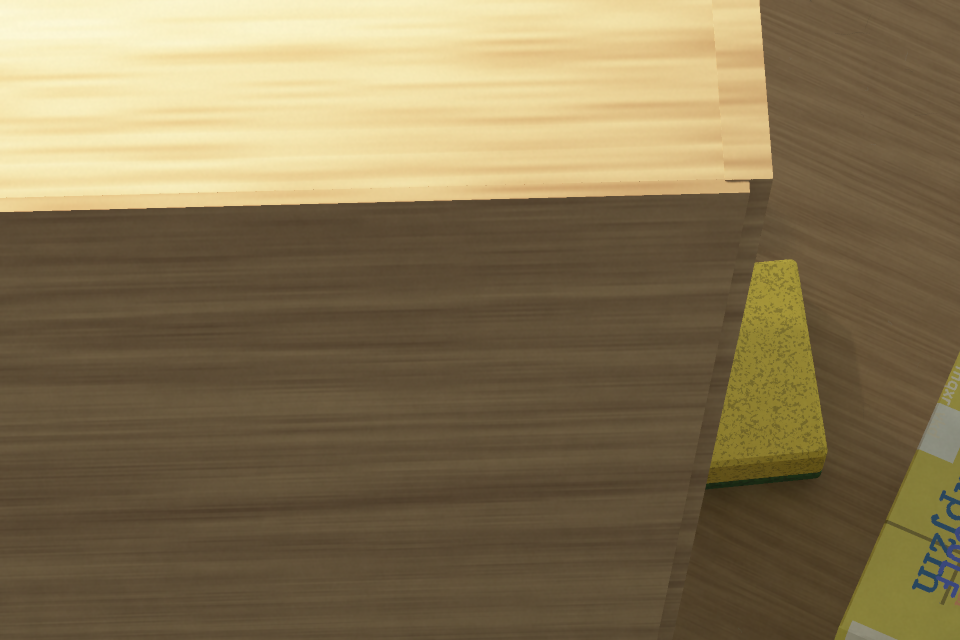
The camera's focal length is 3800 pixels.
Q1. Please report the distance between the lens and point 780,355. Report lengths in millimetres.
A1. 1550

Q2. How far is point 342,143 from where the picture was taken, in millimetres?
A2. 979

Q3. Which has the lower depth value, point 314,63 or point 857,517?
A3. point 314,63

